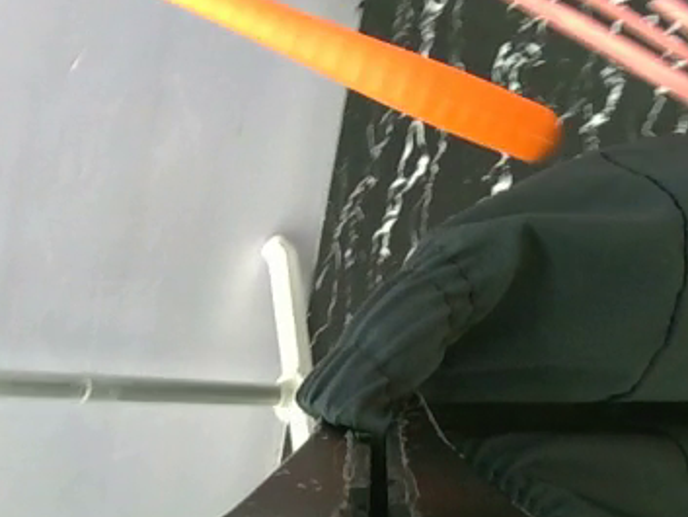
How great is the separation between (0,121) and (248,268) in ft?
0.987

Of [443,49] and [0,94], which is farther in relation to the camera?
[443,49]

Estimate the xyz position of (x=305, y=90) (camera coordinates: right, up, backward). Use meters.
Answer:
(-0.044, 0.193, -0.894)

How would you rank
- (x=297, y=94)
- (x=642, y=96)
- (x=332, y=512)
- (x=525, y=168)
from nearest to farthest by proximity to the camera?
(x=332, y=512)
(x=642, y=96)
(x=525, y=168)
(x=297, y=94)

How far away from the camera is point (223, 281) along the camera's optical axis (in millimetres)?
874

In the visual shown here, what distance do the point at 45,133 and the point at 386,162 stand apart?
1.090ft

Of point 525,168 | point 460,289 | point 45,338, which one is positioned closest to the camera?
point 460,289

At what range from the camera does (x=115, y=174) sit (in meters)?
0.782

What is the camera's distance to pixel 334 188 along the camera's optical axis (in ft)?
2.850

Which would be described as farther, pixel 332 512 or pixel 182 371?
pixel 182 371

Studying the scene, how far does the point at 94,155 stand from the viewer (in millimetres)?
767

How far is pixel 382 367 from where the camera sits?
0.120 m

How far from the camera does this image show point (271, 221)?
90.0 centimetres

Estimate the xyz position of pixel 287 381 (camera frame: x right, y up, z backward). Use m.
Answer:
(-0.060, -0.132, -0.822)

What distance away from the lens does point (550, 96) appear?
25.83 inches

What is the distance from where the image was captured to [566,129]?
2.095 feet

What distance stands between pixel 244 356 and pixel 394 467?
821 mm

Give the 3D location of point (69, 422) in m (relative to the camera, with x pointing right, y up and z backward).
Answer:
(-0.279, -0.167, -0.785)

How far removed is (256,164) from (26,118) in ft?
0.814

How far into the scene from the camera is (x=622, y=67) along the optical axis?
1.985 ft

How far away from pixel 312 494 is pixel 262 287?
82.4 centimetres

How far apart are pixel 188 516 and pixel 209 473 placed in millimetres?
54

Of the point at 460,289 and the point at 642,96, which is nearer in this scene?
the point at 460,289
